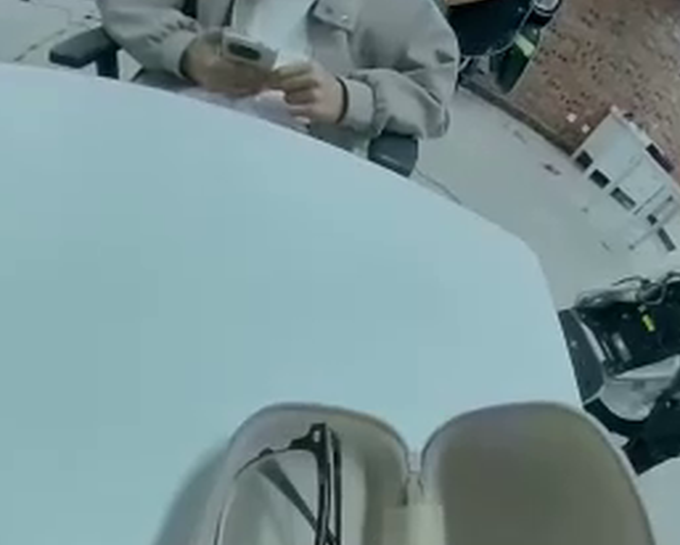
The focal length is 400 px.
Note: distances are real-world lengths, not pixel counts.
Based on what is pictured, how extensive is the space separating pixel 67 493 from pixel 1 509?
2.6 centimetres

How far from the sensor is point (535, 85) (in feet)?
14.66

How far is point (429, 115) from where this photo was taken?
2.657 ft

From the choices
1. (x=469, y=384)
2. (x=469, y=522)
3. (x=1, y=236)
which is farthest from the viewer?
(x=469, y=384)

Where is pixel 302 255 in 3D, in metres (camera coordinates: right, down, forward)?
(-0.022, -0.011, 0.246)

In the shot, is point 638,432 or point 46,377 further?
point 638,432

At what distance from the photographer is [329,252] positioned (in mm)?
258

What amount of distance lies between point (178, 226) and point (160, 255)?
0.086 ft

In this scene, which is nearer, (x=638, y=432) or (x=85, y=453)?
(x=85, y=453)

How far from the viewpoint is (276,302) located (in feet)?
0.69

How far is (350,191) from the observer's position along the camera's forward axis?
31.9cm

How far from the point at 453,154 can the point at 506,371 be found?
2974 millimetres

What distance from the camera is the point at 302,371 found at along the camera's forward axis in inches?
7.39

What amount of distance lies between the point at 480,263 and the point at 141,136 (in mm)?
271

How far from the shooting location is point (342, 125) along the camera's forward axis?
0.71 metres

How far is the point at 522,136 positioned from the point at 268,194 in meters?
4.78

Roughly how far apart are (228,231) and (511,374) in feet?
0.67

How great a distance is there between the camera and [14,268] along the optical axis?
162mm

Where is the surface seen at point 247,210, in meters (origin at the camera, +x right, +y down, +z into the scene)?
(-0.056, -0.040, 0.255)

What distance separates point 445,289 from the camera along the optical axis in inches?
11.28

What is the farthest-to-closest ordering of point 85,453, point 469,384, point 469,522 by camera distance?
1. point 469,384
2. point 469,522
3. point 85,453

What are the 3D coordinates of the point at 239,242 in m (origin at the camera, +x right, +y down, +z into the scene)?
(-0.057, -0.019, 0.231)
